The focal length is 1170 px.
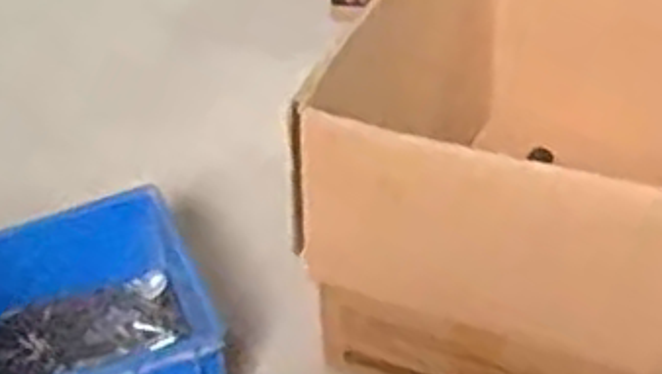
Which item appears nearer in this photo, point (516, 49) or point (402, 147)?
point (402, 147)

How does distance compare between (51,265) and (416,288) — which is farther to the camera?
(51,265)

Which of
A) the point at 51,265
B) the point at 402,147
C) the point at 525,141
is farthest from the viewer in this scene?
the point at 525,141

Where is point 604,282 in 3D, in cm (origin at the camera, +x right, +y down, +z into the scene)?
(30.2, 10.6, 130.5)

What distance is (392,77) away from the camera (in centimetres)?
149.1

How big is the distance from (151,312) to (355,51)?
1.410 ft

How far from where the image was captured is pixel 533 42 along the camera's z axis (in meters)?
1.579

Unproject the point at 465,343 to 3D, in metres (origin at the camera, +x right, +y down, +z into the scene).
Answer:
(0.154, 0.180, 1.341)

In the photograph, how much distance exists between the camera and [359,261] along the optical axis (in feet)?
4.259

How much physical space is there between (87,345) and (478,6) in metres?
0.664

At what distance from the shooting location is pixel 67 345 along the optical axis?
1.469 metres

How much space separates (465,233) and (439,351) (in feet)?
0.485

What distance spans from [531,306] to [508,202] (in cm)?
12.7

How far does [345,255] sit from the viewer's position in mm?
1293

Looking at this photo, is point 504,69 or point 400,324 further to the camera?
point 504,69

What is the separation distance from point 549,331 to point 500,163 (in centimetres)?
20.8

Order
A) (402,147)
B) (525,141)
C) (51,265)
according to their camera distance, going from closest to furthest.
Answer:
(402,147) → (51,265) → (525,141)

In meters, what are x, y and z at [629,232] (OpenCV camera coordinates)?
(0.324, 0.049, 1.287)

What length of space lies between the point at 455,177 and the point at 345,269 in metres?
0.158

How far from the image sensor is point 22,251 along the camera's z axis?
1.454 meters

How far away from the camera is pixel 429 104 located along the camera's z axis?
5.119ft

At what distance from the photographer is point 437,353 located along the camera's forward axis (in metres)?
1.349

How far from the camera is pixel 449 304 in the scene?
4.352 feet
